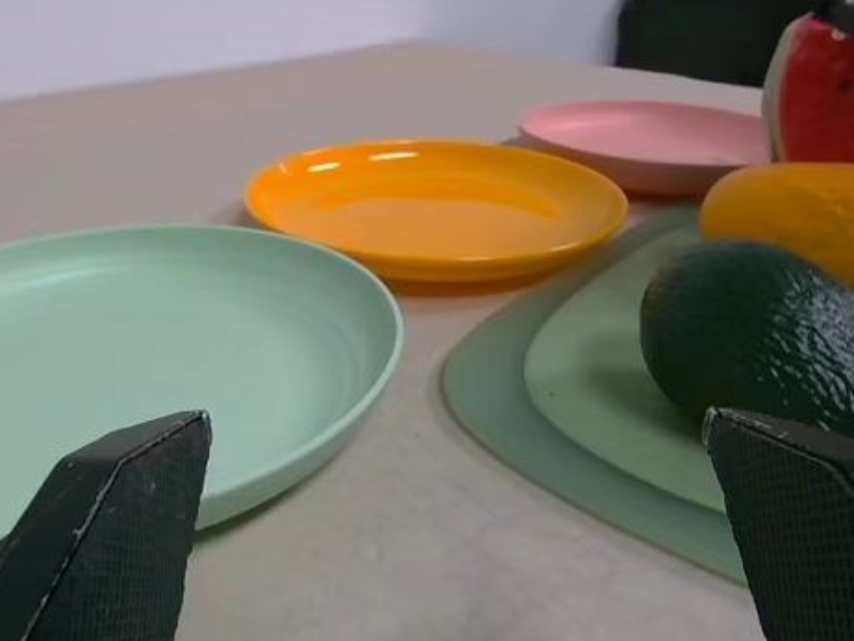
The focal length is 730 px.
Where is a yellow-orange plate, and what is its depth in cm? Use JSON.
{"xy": [486, 202], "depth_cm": 38.8}
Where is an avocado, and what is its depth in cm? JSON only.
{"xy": [749, 326], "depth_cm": 18.0}
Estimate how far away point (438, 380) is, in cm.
23.3
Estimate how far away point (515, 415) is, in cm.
21.5
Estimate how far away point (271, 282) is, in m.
0.279
